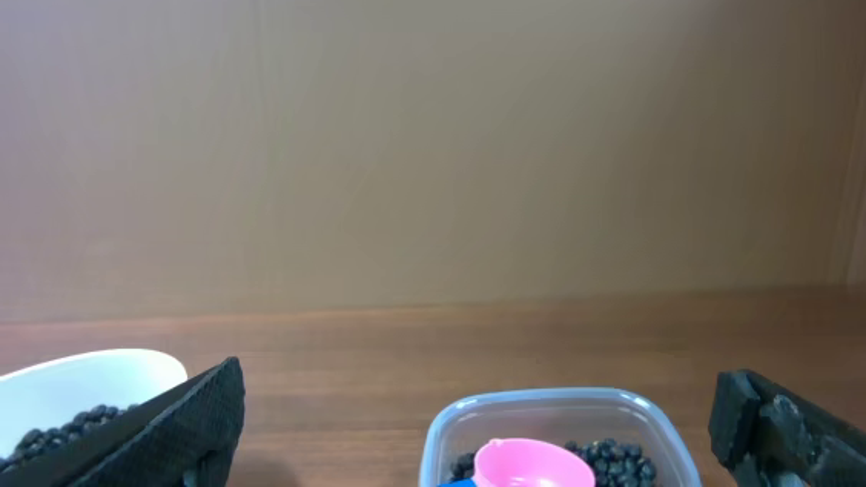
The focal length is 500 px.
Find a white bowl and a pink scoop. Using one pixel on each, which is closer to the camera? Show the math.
White bowl: at (120, 377), depth ≈ 37.6 cm
Pink scoop: at (516, 463), depth ≈ 32.1 cm
Comparison: 32.1 < 37.6
Answer: pink scoop
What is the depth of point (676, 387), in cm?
47.1
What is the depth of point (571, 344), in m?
0.552
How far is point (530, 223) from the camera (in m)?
0.631
